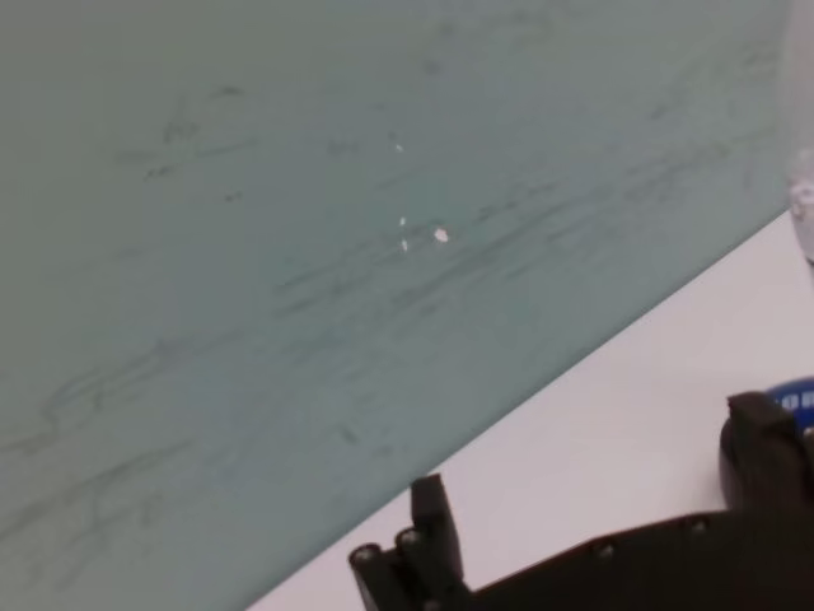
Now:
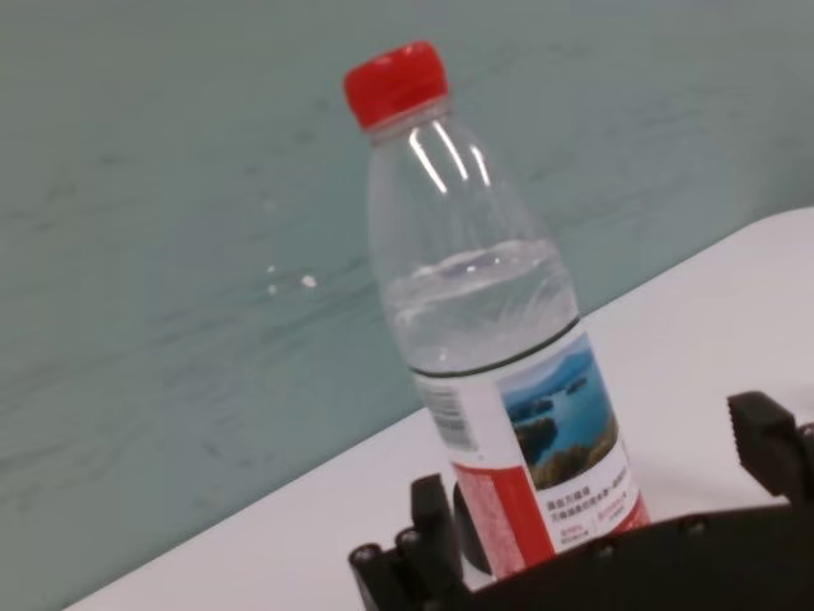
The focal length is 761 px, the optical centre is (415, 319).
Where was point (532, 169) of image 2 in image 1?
[652, 107]
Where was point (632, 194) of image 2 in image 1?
[744, 135]
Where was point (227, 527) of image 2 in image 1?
[376, 527]
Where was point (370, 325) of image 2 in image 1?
[503, 285]
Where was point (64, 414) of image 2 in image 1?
[188, 401]
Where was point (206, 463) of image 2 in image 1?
[344, 454]
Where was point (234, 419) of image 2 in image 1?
[370, 399]
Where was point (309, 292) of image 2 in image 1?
[442, 247]
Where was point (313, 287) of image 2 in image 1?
[446, 241]
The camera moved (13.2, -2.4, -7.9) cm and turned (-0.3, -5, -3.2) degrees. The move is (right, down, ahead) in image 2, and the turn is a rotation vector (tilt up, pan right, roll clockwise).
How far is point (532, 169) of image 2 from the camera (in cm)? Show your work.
Match in image 1: (652, 107)
Lens distortion: small
Corrected for the turn = (652, 107) rotated by (0.3, 5, 3.2) degrees = (740, 112)
Shift in x = 740 - 532 = 208 px
Pixels from centre = 740 - 415 = 325 px
Depth = (focal length * move right - pixels from centre * move ahead) / shift = (761 * 13.2 - 325 * (-7.9)) / 208 = (10045.2 - (-2567.5)) / 208 = 12612.7 / 208 = 60.6 cm
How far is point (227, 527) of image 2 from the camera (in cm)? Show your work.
Match in image 1: (376, 527)
Lens distortion: small
Corrected for the turn = (376, 527) rotated by (0.3, 5, 3.2) degrees = (431, 522)
Shift in x = 431 - 227 = 204 px
Pixels from centre = 431 - 415 = 16 px
Depth = (focal length * move right - pixels from centre * move ahead) / shift = (761 * 13.2 - 16 * (-7.9)) / 204 = (10045.2 - (-126.4)) / 204 = 10171.6 / 204 = 49.9 cm
